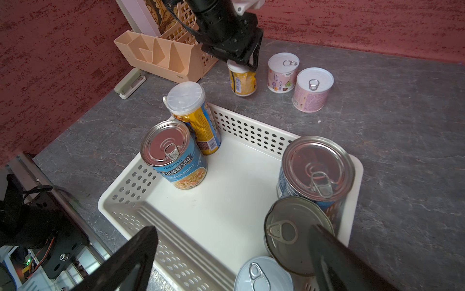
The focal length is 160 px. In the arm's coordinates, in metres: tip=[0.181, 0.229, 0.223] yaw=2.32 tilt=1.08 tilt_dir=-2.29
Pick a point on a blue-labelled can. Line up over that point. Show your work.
Blue-labelled can: at (170, 150)
Where the gripper would land: (253, 254)
Error right in the picture ≈ -0.118 m
Error up in the picture ≈ 0.127 m
Picture right, in the arm's axes = (cos(yaw), sin(yaw)) = (cos(2.32), sin(2.32)) = (-0.681, 0.732)
Picture up, in the arm's axes = (-sin(yaw), cos(yaw)) = (-0.732, -0.681)
Move = error right × picture right + error up × picture up = -0.118 × (-0.681, 0.732) + 0.127 × (-0.732, -0.681) = (-0.013, -0.173) m
Goal = tip + move = (0.181, 0.229) + (-0.013, -0.173) = (0.168, 0.056) m
Distance to move = √((-0.013)² + (-0.173)²) = 0.173 m
Lined up already (within 0.02 m)? 0.173 ≥ 0.02, so no
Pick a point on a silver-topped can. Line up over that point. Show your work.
Silver-topped can: at (317, 172)
Where the gripper would land: (253, 254)
Error right in the picture ≈ 0.094 m
Error up in the picture ≈ 0.079 m
Picture right, in the arm's axes = (cos(yaw), sin(yaw)) = (cos(2.32), sin(2.32)) = (-0.681, 0.732)
Picture up, in the arm's axes = (-sin(yaw), cos(yaw)) = (-0.732, -0.681)
Move = error right × picture right + error up × picture up = 0.094 × (-0.681, 0.732) + 0.079 × (-0.732, -0.681) = (-0.122, 0.015) m
Goal = tip + move = (0.181, 0.229) + (-0.122, 0.015) = (0.059, 0.244) m
Distance to move = √((-0.122)² + 0.015²) = 0.123 m
Lined up already (within 0.02 m)? 0.123 ≥ 0.02, so no
